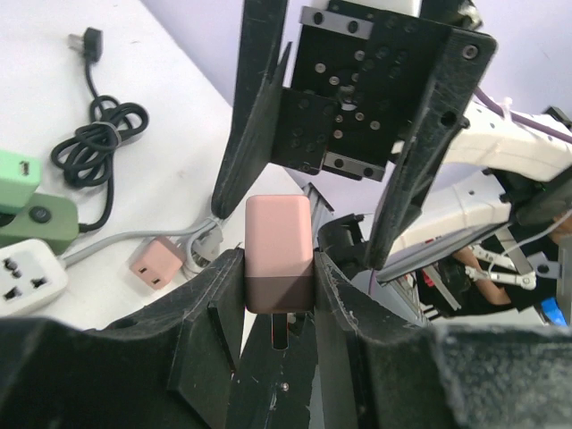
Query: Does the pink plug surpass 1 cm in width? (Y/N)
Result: Y
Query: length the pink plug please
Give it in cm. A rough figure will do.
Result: 4 cm
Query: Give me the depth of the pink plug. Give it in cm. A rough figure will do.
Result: 13 cm
